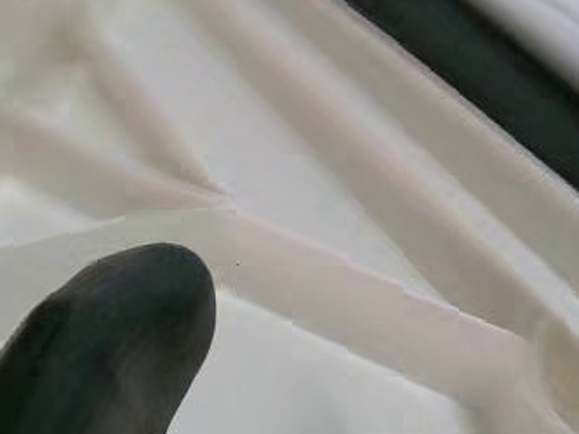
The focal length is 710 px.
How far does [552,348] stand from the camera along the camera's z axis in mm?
198

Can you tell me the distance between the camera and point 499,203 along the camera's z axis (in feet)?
0.848

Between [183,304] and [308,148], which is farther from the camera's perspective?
[308,148]

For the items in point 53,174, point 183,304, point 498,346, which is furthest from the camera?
point 53,174

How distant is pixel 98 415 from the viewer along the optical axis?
2.65 inches

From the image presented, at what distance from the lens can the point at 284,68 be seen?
0.339m

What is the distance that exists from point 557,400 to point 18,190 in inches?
7.20

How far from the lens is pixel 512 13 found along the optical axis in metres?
0.432

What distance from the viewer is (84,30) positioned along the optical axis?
362 mm

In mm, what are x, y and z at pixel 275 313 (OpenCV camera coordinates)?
(-3, 29, 215)

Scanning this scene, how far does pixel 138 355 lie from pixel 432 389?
0.132 metres

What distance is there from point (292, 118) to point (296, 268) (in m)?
0.096

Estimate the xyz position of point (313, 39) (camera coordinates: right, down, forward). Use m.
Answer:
(0.013, -0.088, 0.354)

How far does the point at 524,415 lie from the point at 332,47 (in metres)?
0.217

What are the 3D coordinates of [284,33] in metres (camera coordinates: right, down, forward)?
(-0.001, -0.093, 0.361)

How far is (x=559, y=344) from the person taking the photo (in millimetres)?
199

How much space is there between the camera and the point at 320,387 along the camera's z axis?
193 millimetres

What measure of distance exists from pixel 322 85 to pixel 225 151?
67 millimetres

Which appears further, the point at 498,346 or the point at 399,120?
the point at 399,120

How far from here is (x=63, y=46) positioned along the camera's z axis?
0.341m

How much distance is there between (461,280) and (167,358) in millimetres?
157

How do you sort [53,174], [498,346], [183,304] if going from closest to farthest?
[183,304] < [498,346] < [53,174]

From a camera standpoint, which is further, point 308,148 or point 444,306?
point 308,148
